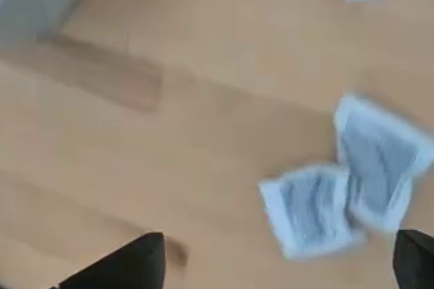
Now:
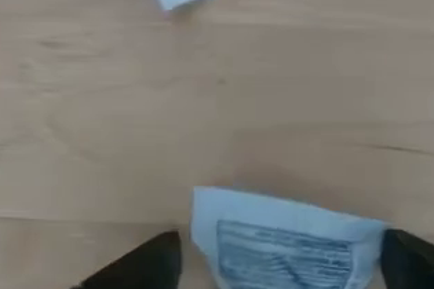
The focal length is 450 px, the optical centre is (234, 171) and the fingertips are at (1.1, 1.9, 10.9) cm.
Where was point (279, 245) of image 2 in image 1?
[379, 136]
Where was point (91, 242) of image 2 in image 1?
[279, 113]
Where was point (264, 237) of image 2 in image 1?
[372, 130]
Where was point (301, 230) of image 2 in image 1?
[394, 132]
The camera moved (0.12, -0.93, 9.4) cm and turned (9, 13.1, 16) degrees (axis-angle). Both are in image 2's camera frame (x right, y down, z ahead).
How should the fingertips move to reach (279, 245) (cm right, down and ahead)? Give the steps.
Same point in image 1: (379, 136)
Lens distortion: small
Corrected for the turn = (379, 136) rotated by (-9, -13.1, -16) degrees = (267, 183)
Parallax in y = 183 - 245 = -62 px
Pixels from centre = 183 - 171 = 12 px
Depth = (focal length * move down - pixels from centre * move ahead) / parallax = (450 * (-0.93) - 12 * 9.4) / (-62) = (-418.5 - 112.8) / (-62) = -531.3 / (-62) = 8.6 cm
Right of the camera = (x - centre x) * depth / focal length = (279 - 234) * 8.6 / 450 = 0.9 cm
Down from the camera = (y - centre y) * depth / focal length = (245 - 171) * 8.6 / 450 = 1.4 cm
From the fingertips = (right, down, depth) - fingertips = (0.9, 1.4, 8.6) - (1.1, 1.9, 10.9) = (-0.2, -0.5, -2.3) cm
Between the fingers? maybe
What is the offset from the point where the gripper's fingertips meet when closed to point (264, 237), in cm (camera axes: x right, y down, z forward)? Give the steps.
Same point in image 1: (372, 130)
Lens distortion: small
Corrected for the turn = (372, 130) rotated by (-9, -13.1, -16) degrees = (260, 180)
Parallax in y = 180 - 237 = -57 px
Pixels from centre = 180 - 171 = 9 px
Depth = (focal length * move down - pixels from centre * move ahead) / parallax = (450 * (-0.93) - 9 * 9.4) / (-57) = (-418.5 - 84.6) / (-57) = -503.1 / (-57) = 8.8 cm
Right of the camera = (x - centre x) * depth / focal length = (264 - 234) * 8.8 / 450 = 0.6 cm
Down from the camera = (y - centre y) * depth / focal length = (237 - 171) * 8.8 / 450 = 1.3 cm
From the fingertips = (right, down, depth) - fingertips = (0.6, 1.3, 8.8) - (1.1, 1.9, 10.9) = (-0.5, -0.6, -2.1) cm
Between the fingers? maybe
